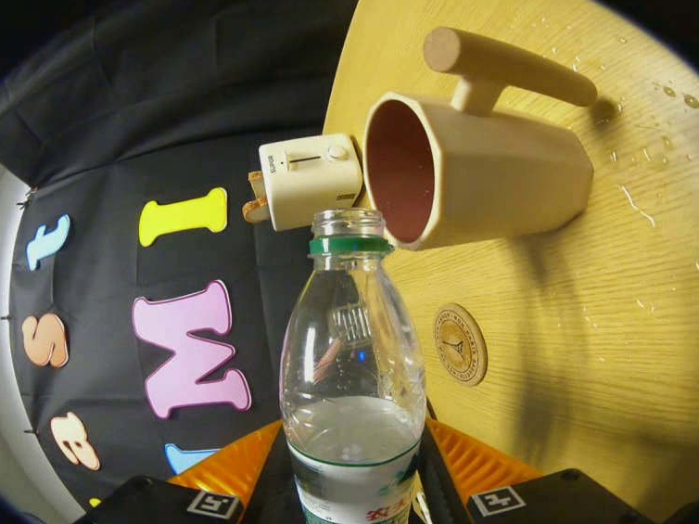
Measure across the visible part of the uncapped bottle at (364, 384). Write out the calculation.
Physical size: about 5.6 cm
Endpoints: (280, 384), (424, 384)
Size in the image = 424 - 280 = 144 px
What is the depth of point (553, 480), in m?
0.07
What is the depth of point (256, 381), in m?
0.65
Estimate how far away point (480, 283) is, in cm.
28.0
